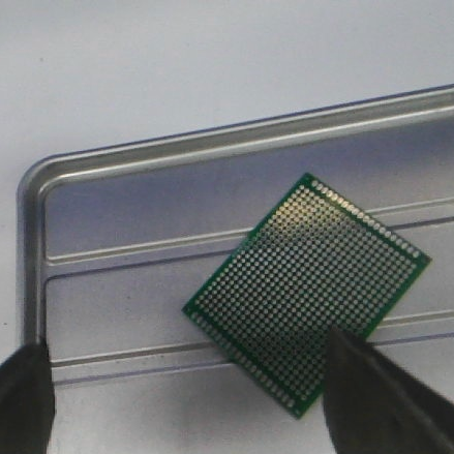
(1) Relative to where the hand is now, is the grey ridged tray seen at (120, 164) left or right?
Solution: To center on the grey ridged tray seen at (120, 164), the arm must translate left.
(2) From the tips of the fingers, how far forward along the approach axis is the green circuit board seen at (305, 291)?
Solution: Looking down the gripper's axis, the fingertips are behind the green circuit board seen at (305, 291) by 3.4 inches.
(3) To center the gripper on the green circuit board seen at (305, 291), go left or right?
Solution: To reach the green circuit board seen at (305, 291), the hand has to go right.
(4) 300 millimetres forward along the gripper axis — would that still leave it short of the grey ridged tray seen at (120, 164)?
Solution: No.
